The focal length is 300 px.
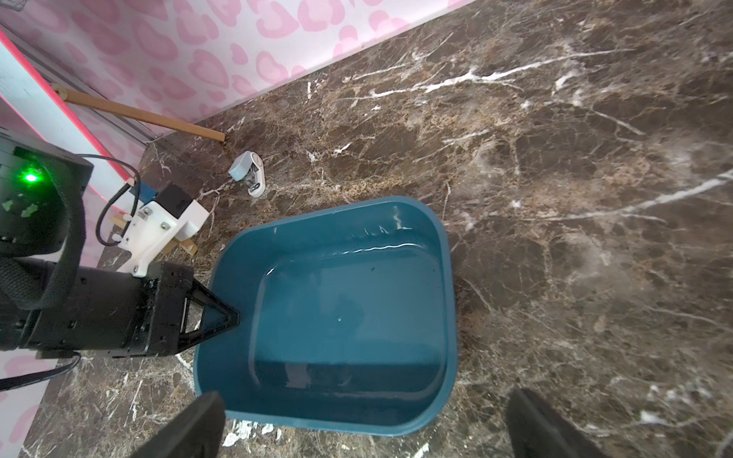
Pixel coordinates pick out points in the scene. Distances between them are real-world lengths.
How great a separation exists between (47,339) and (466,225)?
0.327 metres

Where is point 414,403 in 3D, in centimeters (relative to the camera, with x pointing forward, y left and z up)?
(23.8, -3.9, -13.5)

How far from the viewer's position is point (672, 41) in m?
0.275

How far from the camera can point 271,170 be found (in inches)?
17.81

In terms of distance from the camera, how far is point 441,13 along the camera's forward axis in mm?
433

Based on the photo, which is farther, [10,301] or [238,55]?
[238,55]

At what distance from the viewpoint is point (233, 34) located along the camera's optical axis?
51.2 centimetres

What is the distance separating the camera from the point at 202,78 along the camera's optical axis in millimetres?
590

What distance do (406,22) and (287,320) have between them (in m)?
0.437

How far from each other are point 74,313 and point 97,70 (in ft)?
2.098

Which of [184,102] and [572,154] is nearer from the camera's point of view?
[572,154]

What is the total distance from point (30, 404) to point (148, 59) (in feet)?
2.047

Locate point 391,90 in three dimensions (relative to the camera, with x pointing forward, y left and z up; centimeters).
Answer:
(40.7, -3.3, 17.3)

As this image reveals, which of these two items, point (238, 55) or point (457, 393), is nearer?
point (457, 393)

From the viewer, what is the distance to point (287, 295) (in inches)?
13.45

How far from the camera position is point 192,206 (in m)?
0.275

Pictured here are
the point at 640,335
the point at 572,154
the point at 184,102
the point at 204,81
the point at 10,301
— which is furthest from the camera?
the point at 184,102

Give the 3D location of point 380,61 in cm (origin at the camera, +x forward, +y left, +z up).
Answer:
(44.1, -2.0, 22.7)

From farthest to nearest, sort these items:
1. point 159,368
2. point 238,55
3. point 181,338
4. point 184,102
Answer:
point 184,102, point 238,55, point 159,368, point 181,338

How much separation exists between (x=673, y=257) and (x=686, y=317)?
0.039 metres

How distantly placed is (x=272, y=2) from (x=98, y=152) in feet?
1.063

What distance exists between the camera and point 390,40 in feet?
1.484

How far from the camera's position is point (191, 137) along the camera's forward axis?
0.617 meters
